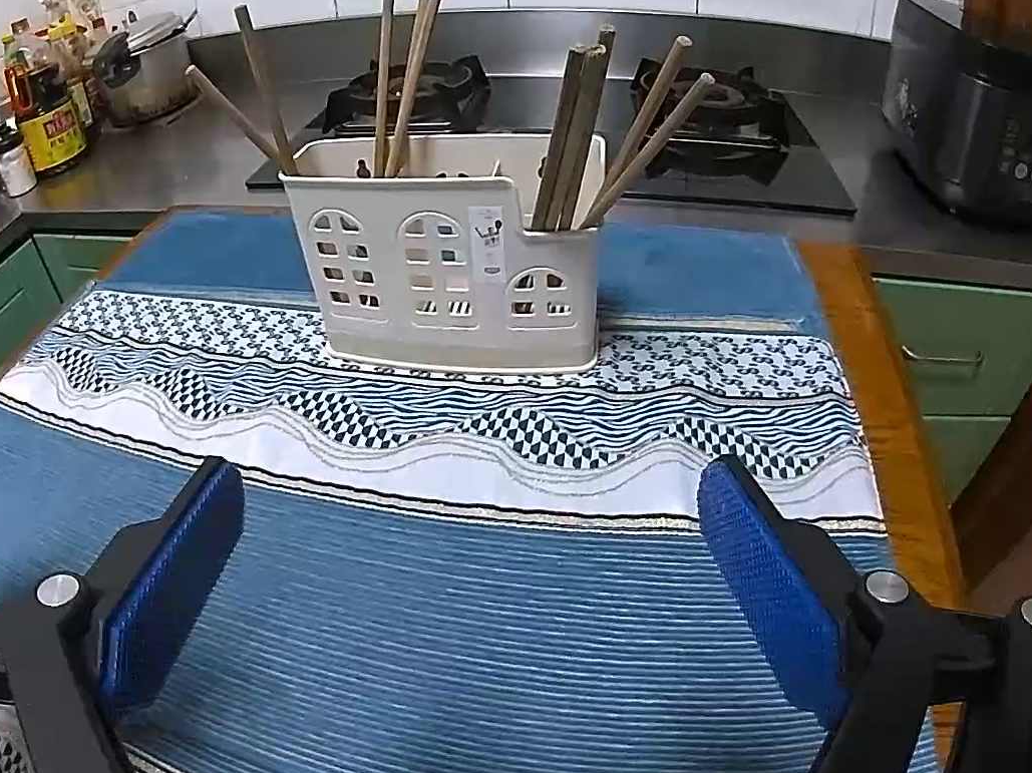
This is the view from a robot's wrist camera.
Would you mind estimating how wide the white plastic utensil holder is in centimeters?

Approximately 18.4 cm.

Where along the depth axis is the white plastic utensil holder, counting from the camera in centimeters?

Approximately 37.5 cm.

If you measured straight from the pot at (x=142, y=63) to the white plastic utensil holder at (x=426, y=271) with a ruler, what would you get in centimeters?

Approximately 93.8 cm.

